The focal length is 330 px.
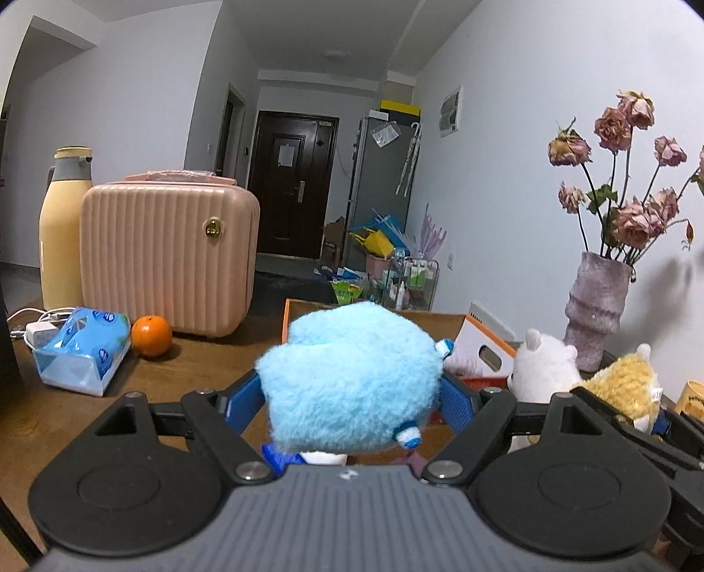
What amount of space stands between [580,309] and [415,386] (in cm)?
61.7

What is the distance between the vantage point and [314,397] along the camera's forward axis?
118mm

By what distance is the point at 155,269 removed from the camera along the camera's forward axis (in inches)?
17.13

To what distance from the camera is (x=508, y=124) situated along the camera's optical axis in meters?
1.300

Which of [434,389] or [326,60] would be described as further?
[326,60]

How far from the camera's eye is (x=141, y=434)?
0.224ft

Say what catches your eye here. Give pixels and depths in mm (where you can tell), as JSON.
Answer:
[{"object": "orange cardboard box", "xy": [489, 339], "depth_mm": 506}, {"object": "pink ribbed case", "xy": [167, 260], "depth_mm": 434}, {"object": "yellow flask", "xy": [63, 229]}, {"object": "fluffy light-blue plush toy", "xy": [352, 378], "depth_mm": 122}, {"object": "blue tissue pack", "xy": [81, 347], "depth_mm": 284}]

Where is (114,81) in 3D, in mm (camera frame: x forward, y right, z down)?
(1930, -2151, -1933)

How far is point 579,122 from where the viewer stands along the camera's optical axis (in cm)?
80.9

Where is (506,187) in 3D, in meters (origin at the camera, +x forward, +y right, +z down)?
(1.340, 0.719, -0.491)

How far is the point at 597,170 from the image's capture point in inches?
29.78

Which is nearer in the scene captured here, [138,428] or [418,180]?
[138,428]

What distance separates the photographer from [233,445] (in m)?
0.069

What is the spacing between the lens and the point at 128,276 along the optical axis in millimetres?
432

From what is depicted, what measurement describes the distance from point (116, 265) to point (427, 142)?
272.1 centimetres

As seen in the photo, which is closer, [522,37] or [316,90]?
[522,37]

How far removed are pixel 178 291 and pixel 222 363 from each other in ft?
0.428

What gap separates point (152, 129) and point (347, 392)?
2988mm
